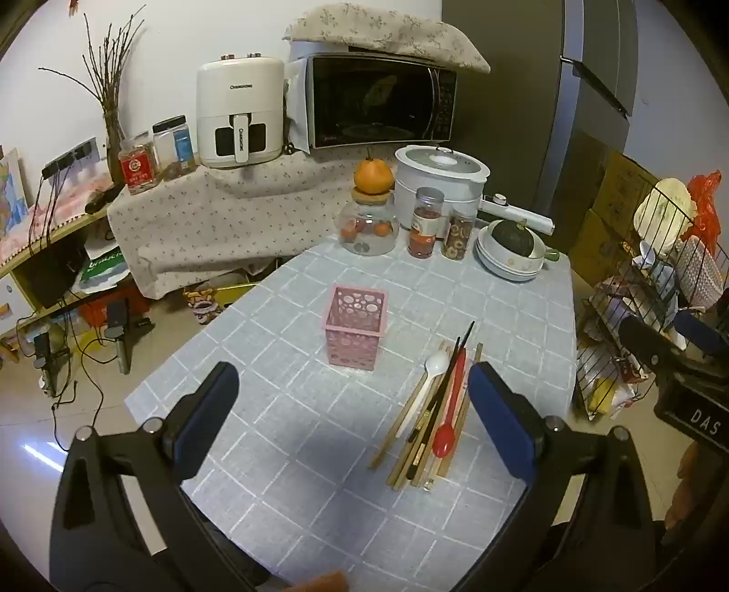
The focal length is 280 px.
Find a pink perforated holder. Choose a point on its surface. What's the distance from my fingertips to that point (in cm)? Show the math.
Where the fingertips would meet: at (351, 360), depth ~ 13.1 cm
Pink perforated holder: at (358, 311), depth ~ 41.0 cm
Forward = object depth - fingertip depth = 41.0 - 13.1 = 27.9 cm
Right of the fingertips ~ 0.9 cm
Down from the fingertips ~ 0.0 cm
Distance = sqrt(forward**2 + right**2 + down**2) = sqrt(27.9**2 + 0.9**2 + 0.0**2) = 27.9 cm
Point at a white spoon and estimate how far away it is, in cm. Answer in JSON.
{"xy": [436, 364], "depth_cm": 39.6}
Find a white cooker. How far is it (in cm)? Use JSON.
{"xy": [459, 175], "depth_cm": 52.9}
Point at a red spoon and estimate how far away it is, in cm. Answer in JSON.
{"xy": [444, 441], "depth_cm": 30.5}
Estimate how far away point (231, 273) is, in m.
0.752
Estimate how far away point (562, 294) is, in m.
0.523
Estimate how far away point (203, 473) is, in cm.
26.5
